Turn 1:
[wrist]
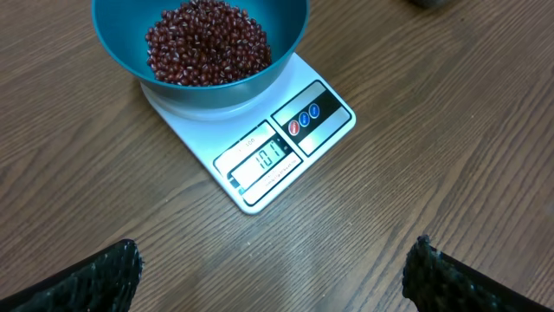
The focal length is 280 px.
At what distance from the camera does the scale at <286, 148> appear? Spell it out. twenty-seven centimetres
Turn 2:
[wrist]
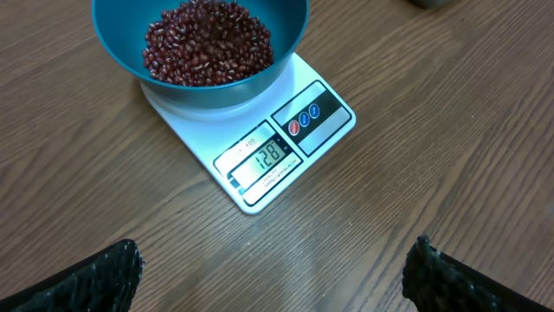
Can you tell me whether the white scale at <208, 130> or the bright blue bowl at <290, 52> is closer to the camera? the bright blue bowl
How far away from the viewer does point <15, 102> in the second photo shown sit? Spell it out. twenty-nine centimetres
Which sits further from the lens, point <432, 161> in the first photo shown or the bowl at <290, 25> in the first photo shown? point <432, 161> in the first photo shown
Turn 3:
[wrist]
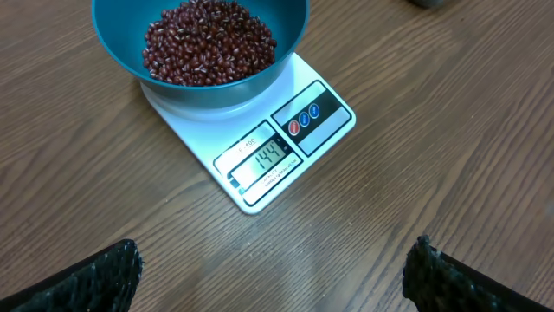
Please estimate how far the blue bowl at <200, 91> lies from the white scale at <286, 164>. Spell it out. eleven centimetres
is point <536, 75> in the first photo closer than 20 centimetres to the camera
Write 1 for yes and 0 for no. 0
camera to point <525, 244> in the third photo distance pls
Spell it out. twenty-seven centimetres
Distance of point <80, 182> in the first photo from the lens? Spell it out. twenty-six centimetres
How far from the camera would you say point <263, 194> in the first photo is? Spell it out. twenty-six centimetres
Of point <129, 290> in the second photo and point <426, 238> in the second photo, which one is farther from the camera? point <426, 238> in the second photo
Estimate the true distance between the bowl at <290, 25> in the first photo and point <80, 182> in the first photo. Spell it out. twenty-five centimetres
